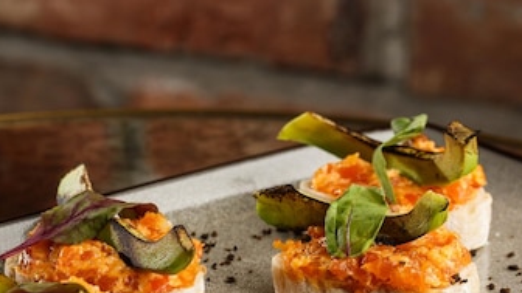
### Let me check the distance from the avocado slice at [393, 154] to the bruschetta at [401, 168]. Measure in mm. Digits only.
6

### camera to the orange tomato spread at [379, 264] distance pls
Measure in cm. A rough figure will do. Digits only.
84

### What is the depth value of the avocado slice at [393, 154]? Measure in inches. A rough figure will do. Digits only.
36

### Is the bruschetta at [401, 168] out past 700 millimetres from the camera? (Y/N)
Y.

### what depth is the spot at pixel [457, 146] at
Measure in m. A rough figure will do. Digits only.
0.90

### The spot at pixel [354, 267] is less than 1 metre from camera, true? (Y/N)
Y.

